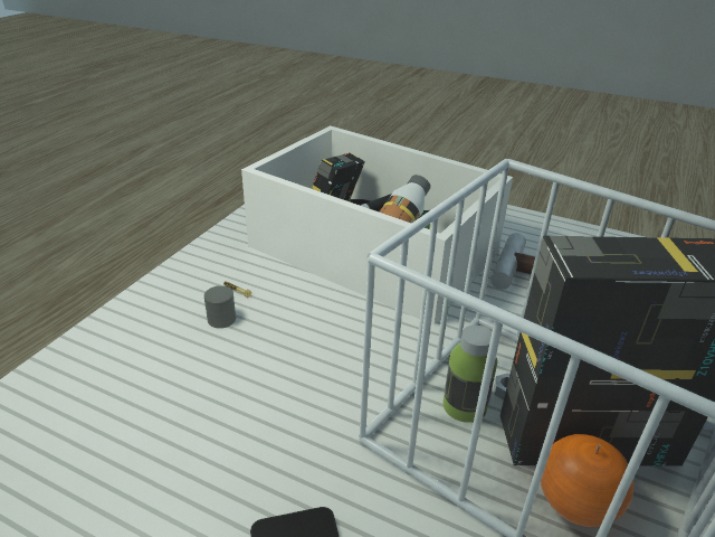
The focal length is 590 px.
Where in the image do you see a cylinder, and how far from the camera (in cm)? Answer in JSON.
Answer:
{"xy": [220, 307], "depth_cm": 68.3}

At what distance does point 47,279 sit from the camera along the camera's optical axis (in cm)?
186.7

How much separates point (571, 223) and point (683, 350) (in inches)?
19.20

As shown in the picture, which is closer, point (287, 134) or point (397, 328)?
point (397, 328)

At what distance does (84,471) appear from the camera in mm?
534

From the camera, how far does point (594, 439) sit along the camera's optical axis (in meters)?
0.500

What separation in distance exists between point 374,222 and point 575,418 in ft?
1.012

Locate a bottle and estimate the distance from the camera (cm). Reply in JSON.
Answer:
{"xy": [467, 374], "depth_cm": 55.9}

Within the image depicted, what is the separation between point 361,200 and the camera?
2.982 feet

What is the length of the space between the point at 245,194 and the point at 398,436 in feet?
1.302

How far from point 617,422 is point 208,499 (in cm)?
36.4

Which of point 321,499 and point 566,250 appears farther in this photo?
point 321,499

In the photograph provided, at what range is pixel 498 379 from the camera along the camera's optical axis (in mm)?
626

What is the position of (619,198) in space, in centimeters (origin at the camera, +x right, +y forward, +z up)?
(24.0, 54.4, 6.4)

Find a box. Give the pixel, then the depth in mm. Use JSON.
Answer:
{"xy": [626, 321], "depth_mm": 456}

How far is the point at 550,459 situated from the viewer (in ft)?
1.635

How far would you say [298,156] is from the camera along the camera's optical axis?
0.862 meters

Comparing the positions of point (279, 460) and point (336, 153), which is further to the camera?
point (336, 153)

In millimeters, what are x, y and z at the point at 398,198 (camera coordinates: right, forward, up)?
(52, 755, 89)

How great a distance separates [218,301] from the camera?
0.680 metres
